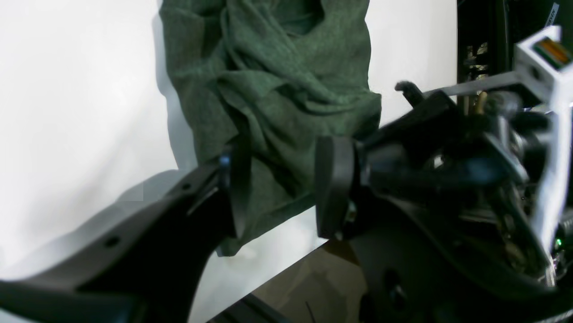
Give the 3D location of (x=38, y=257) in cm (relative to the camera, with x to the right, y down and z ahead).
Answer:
(-11.8, 4.3, 11.1)

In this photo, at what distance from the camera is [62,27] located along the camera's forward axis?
11.2cm

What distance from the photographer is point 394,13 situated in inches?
13.27

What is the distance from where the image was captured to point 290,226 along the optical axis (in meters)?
0.221

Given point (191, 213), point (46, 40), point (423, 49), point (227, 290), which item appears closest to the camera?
point (191, 213)

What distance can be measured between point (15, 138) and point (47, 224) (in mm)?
41

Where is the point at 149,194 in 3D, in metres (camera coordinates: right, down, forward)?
(-0.083, 0.018, 0.141)

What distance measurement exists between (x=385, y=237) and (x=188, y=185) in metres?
0.068

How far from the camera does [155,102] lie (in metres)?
0.141

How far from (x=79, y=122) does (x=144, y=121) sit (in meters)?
0.029

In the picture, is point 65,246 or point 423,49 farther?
point 423,49

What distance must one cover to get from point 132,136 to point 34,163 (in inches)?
1.63

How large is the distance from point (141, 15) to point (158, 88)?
0.039m

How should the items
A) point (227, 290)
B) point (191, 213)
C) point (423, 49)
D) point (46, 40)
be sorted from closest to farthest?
point (191, 213) < point (46, 40) < point (227, 290) < point (423, 49)

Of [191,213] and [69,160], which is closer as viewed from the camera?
[191,213]

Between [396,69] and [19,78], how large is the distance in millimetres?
383

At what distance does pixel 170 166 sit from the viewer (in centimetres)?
14.8

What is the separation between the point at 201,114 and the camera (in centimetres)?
14.6

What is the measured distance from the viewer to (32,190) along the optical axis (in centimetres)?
10.8

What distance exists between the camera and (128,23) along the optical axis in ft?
0.425

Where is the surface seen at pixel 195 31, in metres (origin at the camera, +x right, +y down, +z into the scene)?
(-0.056, -0.078, 0.142)

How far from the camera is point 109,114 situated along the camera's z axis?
0.127 m
